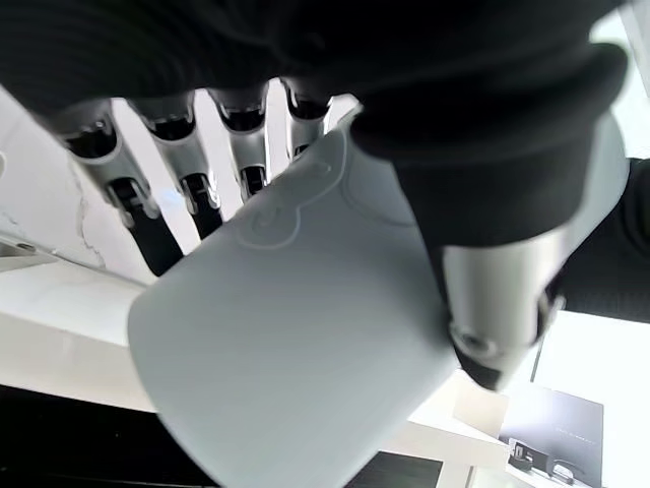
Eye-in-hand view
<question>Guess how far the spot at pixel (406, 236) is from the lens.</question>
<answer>0.104 metres or so.</answer>
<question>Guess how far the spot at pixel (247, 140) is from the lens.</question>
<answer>0.152 metres or so.</answer>
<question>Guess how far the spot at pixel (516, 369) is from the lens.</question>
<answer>0.106 metres or so.</answer>
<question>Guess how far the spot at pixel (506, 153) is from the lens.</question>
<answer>0.050 metres or so.</answer>
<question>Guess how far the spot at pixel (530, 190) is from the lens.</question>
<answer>0.057 metres or so.</answer>
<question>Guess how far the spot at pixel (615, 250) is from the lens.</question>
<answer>0.135 metres or so.</answer>
